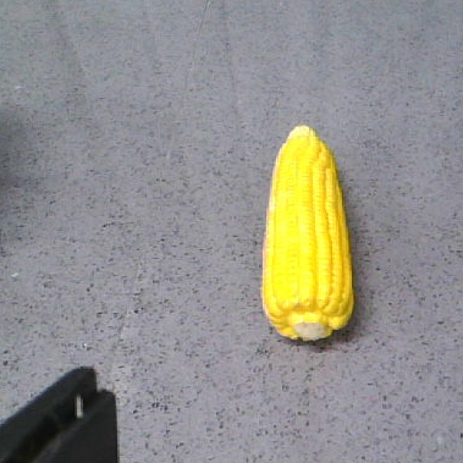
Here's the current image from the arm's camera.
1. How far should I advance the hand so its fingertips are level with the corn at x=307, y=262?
20.5 centimeters
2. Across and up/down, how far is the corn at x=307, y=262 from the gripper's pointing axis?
0.7 centimeters right, then 5.5 centimeters down
